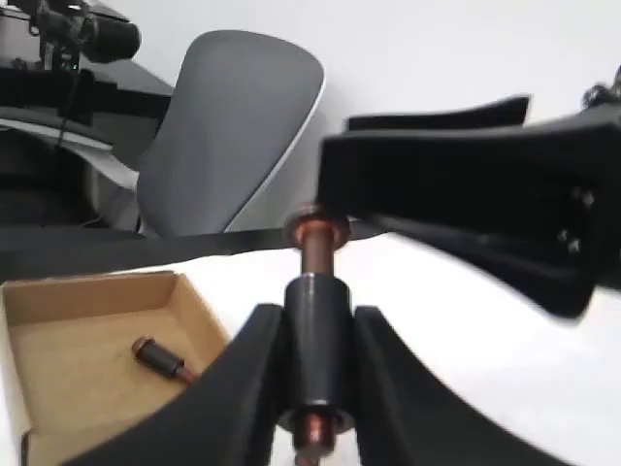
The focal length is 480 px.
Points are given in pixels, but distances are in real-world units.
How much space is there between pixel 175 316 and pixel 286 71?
560 millimetres

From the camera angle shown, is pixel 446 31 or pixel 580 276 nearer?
pixel 580 276

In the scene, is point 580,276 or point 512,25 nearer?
point 580,276

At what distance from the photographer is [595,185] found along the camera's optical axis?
121mm

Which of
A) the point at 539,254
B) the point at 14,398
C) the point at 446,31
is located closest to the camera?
the point at 539,254

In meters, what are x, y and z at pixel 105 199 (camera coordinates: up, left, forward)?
(0.047, 0.767, 1.793)

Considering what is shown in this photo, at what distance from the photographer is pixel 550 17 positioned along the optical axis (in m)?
0.691

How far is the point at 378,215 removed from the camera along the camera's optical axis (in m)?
0.142

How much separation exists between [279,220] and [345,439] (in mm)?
748

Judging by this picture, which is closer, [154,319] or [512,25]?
[154,319]

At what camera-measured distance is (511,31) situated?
728mm

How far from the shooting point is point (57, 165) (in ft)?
6.701

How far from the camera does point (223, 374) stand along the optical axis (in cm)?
8.3

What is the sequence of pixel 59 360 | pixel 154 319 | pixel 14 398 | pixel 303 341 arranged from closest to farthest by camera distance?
pixel 303 341
pixel 14 398
pixel 59 360
pixel 154 319

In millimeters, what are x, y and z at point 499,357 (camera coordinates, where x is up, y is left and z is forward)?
(-171, -221, 567)

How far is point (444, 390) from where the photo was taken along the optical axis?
0.260ft

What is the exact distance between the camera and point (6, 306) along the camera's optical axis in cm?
37.7

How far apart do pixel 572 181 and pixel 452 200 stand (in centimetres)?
3.0

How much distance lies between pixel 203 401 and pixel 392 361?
0.113ft

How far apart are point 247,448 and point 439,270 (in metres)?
0.721

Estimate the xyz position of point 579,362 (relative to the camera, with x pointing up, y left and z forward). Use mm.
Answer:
(-190, -339, 611)

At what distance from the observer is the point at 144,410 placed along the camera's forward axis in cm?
35.2

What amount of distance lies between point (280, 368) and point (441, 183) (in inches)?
2.68
